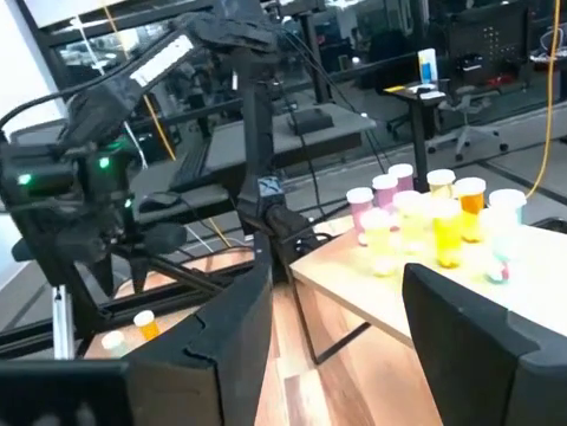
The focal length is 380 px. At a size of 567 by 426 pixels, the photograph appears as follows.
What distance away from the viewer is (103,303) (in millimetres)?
708

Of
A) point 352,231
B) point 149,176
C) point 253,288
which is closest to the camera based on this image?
point 253,288

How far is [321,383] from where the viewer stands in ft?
1.48

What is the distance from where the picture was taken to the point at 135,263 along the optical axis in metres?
0.64

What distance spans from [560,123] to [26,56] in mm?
4445

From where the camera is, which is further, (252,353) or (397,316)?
(397,316)

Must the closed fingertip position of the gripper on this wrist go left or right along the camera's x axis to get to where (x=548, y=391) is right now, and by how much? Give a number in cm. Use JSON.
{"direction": "right", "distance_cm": 1.9}

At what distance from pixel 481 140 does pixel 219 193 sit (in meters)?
3.10

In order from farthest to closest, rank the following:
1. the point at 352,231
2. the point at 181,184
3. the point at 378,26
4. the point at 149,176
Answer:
the point at 378,26 → the point at 149,176 → the point at 181,184 → the point at 352,231

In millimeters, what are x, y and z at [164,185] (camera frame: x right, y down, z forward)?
(-356, -84, 1177)

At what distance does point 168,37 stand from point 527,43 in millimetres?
2323

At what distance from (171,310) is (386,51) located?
3449 millimetres

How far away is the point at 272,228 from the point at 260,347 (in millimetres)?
564

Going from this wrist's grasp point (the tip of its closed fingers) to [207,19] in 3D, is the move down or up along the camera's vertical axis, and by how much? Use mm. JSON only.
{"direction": "up", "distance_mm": 286}

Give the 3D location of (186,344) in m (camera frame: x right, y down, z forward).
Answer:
(-0.016, 0.021, 0.063)

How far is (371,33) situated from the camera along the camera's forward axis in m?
3.42

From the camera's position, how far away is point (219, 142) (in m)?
1.26

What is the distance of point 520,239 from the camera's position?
1.163 feet

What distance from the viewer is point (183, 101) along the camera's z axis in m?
3.52

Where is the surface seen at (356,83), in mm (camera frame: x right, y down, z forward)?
(688, -1221, 3570)

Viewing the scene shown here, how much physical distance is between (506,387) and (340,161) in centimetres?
388.3

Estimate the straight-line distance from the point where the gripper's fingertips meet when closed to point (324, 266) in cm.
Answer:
30.5

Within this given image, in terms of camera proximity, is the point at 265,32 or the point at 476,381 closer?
the point at 476,381

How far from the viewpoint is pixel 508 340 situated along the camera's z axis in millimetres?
61

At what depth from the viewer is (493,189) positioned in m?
2.53

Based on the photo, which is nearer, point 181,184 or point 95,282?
point 95,282

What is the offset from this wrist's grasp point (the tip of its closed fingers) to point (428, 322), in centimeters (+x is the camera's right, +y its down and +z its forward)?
(1.6, 0.7, -2.2)
